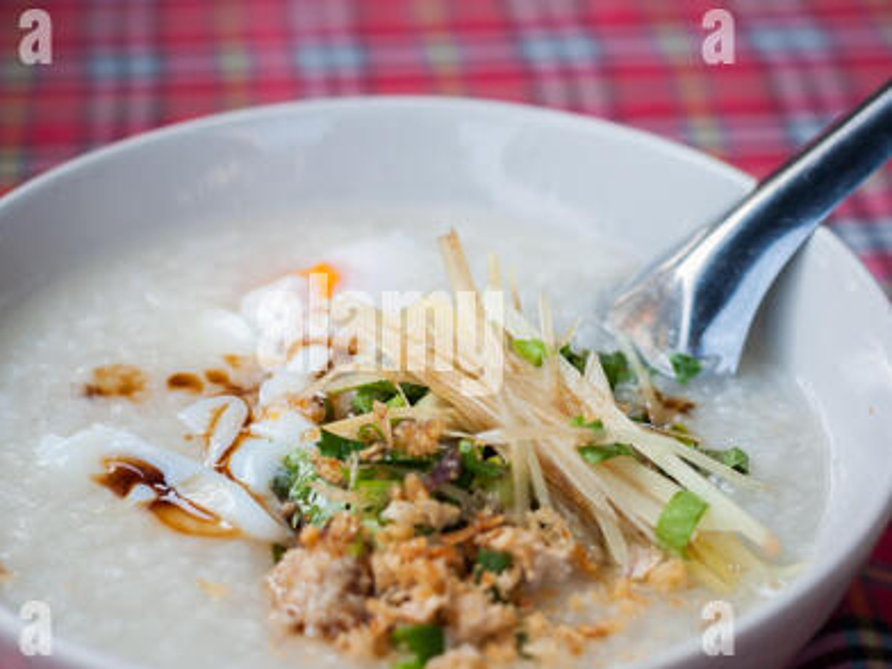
- What's the camera depth reading for the congee broth?
1. 6.4 cm 2. 13.7 cm 3. 61.9 cm 4. 29.1 cm
- 4. 29.1 cm
- What's the camera depth reading for the spot at pixel (353, 137)?
1. 22.6 cm 2. 38.4 cm 3. 13.3 cm 4. 7.9 cm
- 2. 38.4 cm
- What's the camera depth reading for the soy sauce drizzle at pixel (162, 497)?
1. 11.7 cm 2. 18.8 cm 3. 30.3 cm 4. 7.2 cm
- 3. 30.3 cm
- What's the camera depth reading for the spot at pixel (492, 240)?
1. 37.4 cm 2. 21.0 cm
- 1. 37.4 cm
- What's the camera depth reading for the spot at pixel (415, 317)?
1. 46.8 cm 2. 31.6 cm
- 2. 31.6 cm
- What's the camera depth reading for the spot at pixel (365, 604)?
1. 27.7 cm 2. 14.9 cm
- 1. 27.7 cm
- How far does the congee broth at pixel (369, 456) sit from the soy sauce drizzle at pixel (162, 497)?
1. 1.9 cm 2. 3.4 cm 3. 6.2 cm
- 2. 3.4 cm
